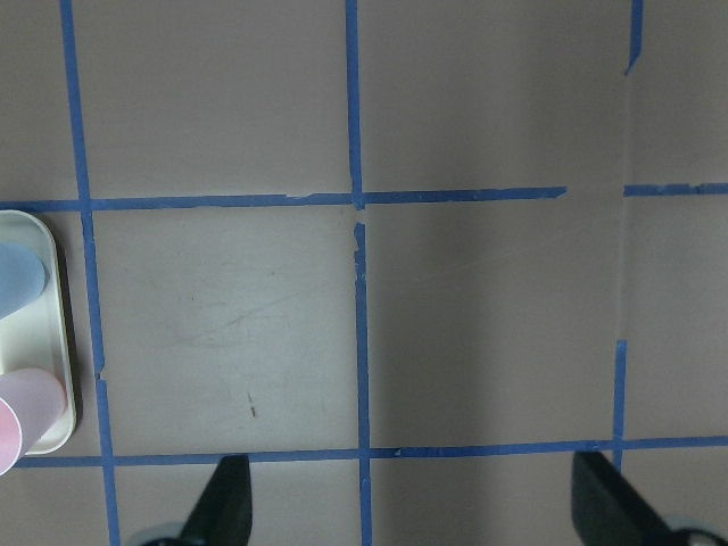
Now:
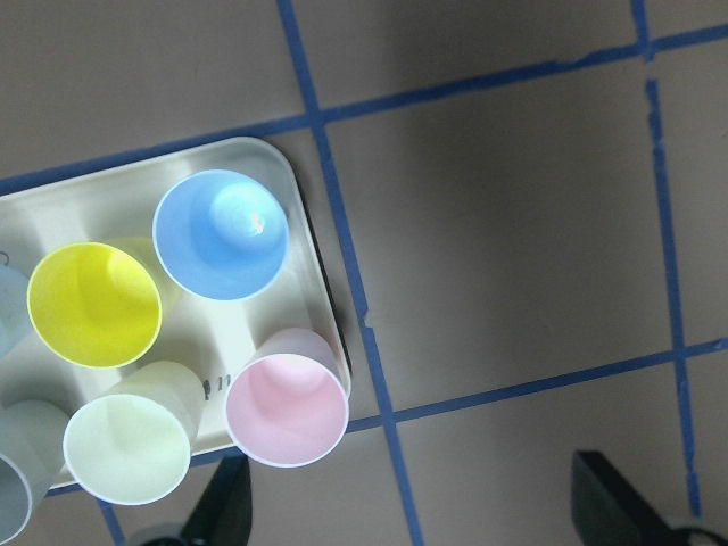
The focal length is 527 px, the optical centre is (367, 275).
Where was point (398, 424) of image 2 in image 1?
[116, 468]
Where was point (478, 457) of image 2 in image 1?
[182, 512]
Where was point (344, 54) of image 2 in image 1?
[115, 160]
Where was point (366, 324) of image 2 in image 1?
[101, 377]
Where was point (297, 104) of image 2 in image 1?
[72, 191]
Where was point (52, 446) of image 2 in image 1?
out of view
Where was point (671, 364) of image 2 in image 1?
[357, 461]
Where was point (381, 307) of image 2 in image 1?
[116, 365]
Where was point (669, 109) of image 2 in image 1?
[371, 252]
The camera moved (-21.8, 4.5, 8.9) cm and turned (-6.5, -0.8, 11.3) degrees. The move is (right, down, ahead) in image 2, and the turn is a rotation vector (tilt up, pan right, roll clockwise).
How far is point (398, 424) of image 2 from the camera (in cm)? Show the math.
In image 1: (116, 468)
Lens distortion: small
Without the rotation = (116, 468) rotated by (6.5, 0.8, -11.3) degrees = (169, 444)
Shift in x = 169 - 398 = -229 px
Pixels from centre = 169 - 367 = -198 px
Depth = (focal length · move right - pixels from centre · move ahead) / shift = (527 · (-21.8) - (-198) · 8.9) / (-229) = (-11488.6 - (-1762.2)) / (-229) = -9726.4 / (-229) = 42.5 cm
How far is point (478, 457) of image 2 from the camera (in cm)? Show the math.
In image 1: (182, 512)
Lens distortion: small
Without the rotation = (182, 512) rotated by (6.5, 0.8, -11.3) degrees = (240, 472)
Shift in x = 240 - 478 = -238 px
Pixels from centre = 240 - 367 = -127 px
Depth = (focal length · move right - pixels from centre · move ahead) / shift = (527 · (-21.8) - (-127) · 8.9) / (-238) = (-11488.6 - (-1130.3)) / (-238) = -10358.3 / (-238) = 43.5 cm
